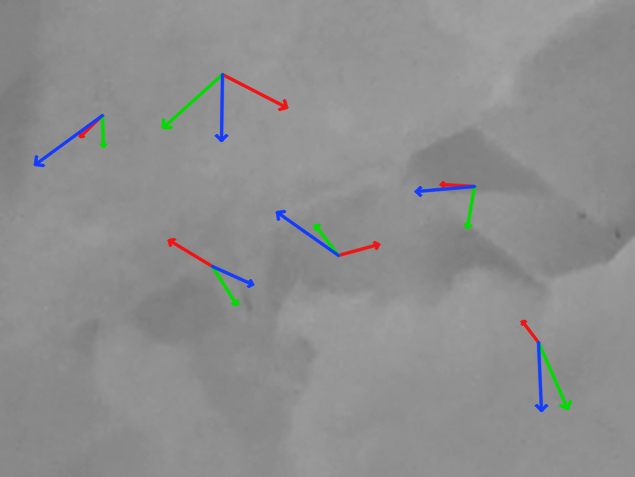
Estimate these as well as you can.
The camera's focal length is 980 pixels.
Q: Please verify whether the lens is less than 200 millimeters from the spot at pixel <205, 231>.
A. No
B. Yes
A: B
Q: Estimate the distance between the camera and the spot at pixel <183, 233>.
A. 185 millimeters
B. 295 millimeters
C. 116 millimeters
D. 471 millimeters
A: C
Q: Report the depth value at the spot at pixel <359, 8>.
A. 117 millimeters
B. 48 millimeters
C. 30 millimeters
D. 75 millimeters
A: A
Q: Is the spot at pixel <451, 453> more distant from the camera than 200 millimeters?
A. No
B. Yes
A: A
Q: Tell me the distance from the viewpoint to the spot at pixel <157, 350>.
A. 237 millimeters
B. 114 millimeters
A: B
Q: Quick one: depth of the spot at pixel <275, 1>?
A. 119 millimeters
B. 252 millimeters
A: A
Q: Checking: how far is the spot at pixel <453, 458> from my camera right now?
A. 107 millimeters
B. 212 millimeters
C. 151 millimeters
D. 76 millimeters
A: A
